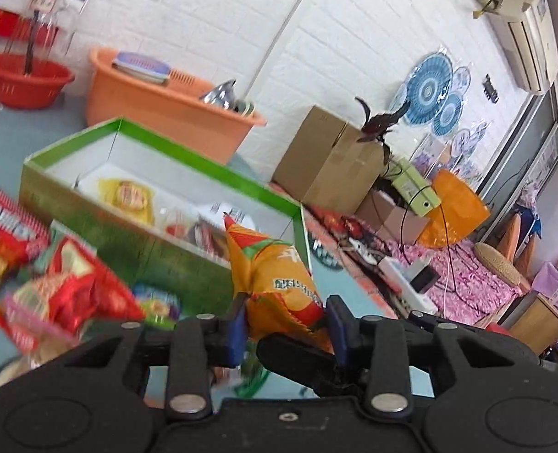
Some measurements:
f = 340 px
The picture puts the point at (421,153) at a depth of 132 cm.
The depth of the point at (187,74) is 66 cm.
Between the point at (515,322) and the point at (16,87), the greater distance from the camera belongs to the point at (515,322).
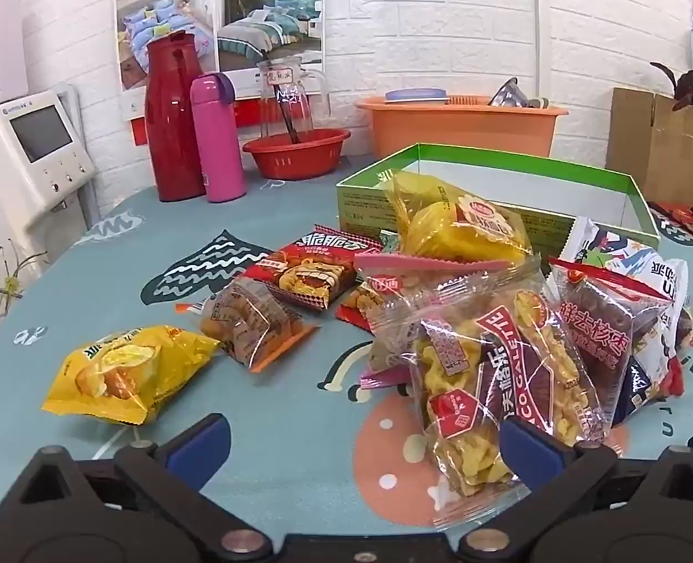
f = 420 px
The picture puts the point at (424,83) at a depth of 72 cm.
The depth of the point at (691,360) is 22 cm.
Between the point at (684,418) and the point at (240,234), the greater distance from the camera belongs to the point at (240,234).
